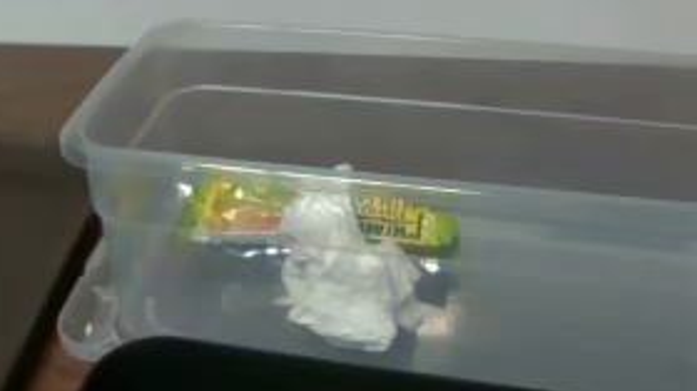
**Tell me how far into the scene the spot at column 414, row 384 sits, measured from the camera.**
27.4 cm

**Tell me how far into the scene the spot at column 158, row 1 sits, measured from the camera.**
58.0 cm

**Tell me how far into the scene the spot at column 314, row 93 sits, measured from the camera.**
38.0 cm

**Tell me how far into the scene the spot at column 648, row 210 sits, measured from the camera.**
26.9 cm

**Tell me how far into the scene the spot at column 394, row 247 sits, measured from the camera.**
29.8 cm

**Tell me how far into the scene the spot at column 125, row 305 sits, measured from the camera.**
33.4 cm

